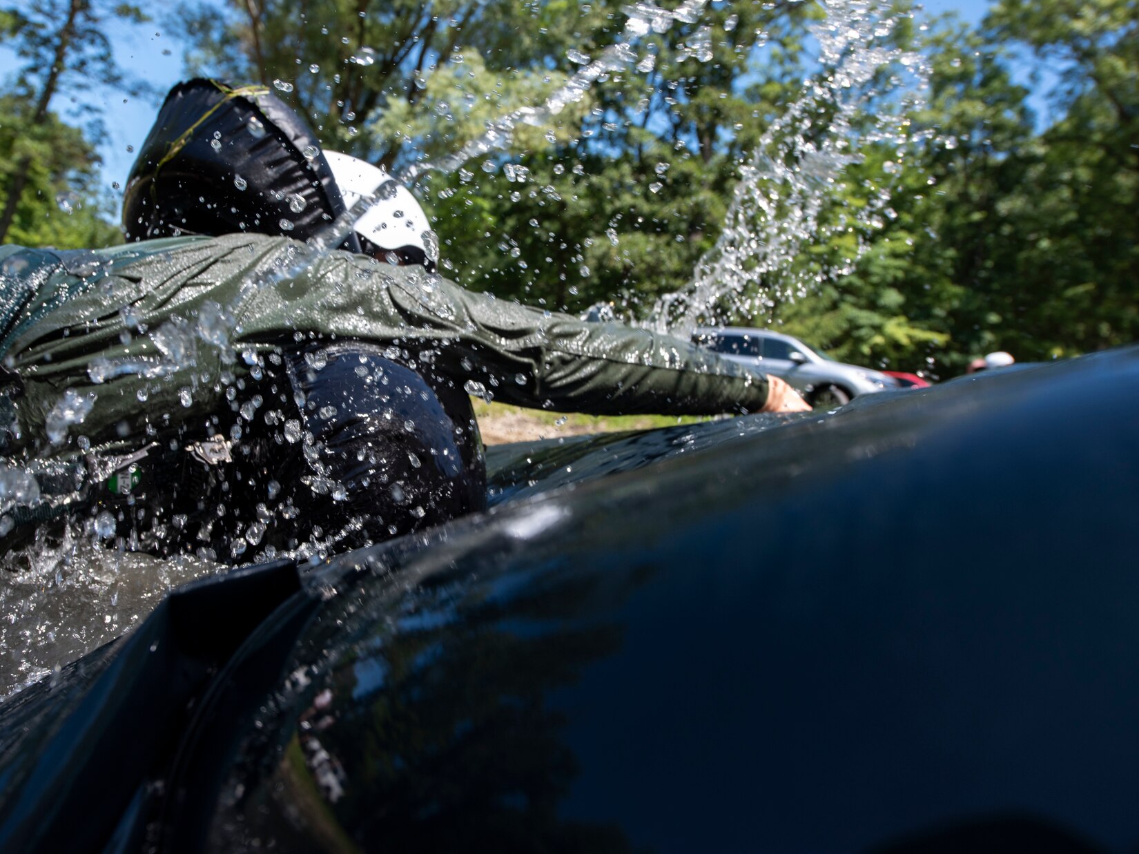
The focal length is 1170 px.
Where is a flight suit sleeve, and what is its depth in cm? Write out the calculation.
Location: (505, 341)
Edge pixels: (265, 287), (762, 403)
Span in the image = sqrt((762 - 265)**2 + (403 - 287)**2) = 510 px
Physical span ~ 53.1 cm
Depth = focal length * physical span / span in the image = 1170 * 53.1 / 510 = 121.8 cm
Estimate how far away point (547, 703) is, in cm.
58.4
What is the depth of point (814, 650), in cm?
57.4
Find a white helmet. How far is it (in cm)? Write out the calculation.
Location: (384, 208)
Edge pixels: (326, 150), (435, 262)
Span in the image = sqrt((435 - 326)**2 + (262 - 150)**2) = 156 px
Physical span ~ 19.7 cm
Depth = focal length * physical span / span in the image = 1170 * 19.7 / 156 = 147.8 cm
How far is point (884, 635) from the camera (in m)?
0.574
